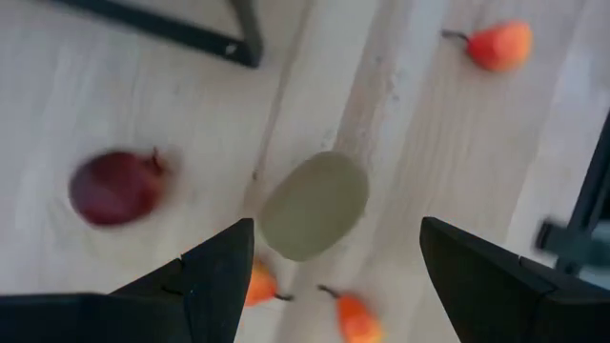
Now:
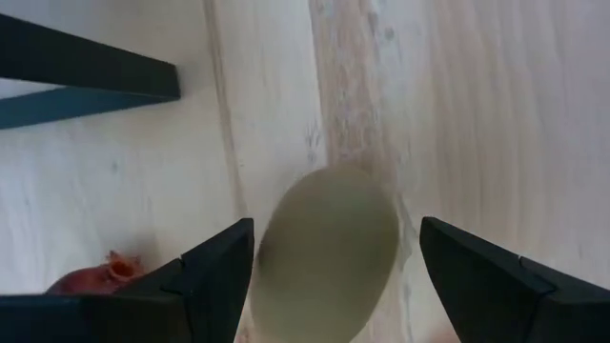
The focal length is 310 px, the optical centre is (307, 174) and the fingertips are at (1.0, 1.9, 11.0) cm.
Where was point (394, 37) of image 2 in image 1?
[398, 101]
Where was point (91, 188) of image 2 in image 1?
[146, 98]
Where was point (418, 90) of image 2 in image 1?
[398, 135]
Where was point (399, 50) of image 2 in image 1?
[397, 109]
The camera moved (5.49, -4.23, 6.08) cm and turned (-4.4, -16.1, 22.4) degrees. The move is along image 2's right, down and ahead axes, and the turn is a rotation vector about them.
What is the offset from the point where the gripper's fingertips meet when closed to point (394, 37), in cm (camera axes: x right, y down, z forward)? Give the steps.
Match in image 1: (398, 101)
Lens distortion: small
Without the rotation = (398, 101) rotated by (4.4, 16.1, -22.4) degrees = (458, 13)
Disparity in x = 458 − 394 = 64 px
Pixels from centre = 458 − 307 = 151 px
Depth = (focal length × move right − pixels from centre × move ahead) / disparity = (310 × 5.49 − 151 × 6.08) / 64 = (1701.9 − 918.08) / 64 = 783.82 / 64 = 12.2 cm
Right of the camera = (x − centre x) × depth / focal length = (394 − 307) × 12.2 / 310 = 3.4 cm
Down from the camera = (y − centre y) × depth / focal length = (37 − 174) × 12.2 / 310 = -5.4 cm
From the fingertips = (right, down, depth) − fingertips = (3.4, -5.4, 12.2) − (1.0, 1.9, 11.0) = (2.4, -7.3, 1.2) cm
Would the fingertips close on that exact spot? no
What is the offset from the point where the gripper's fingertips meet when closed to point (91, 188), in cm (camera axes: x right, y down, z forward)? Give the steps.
Match in image 1: (146, 98)
Lens distortion: small
Without the rotation = (146, 98) rotated by (4.4, 16.1, -22.4) degrees = (223, 128)
Disparity in x = 223 − 91 = 132 px
Pixels from centre = 223 − 307 = -84 px
Depth = (focal length × move right − pixels from centre × move ahead) / disparity = (310 × 5.49 − (-84) × 6.08) / 132 = (1701.9 − (-510.72)) / 132 = 2212.62 / 132 = 16.8 cm
Right of the camera ≈ -11.9 cm
Down from the camera ≈ 0.7 cm
From the fingertips = (right, down, depth) − fingertips = (-11.9, 0.7, 16.8) − (1.0, 1.9, 11.0) = (-12.9, -1.2, 5.8) cm
Would the fingertips close on that exact spot? no
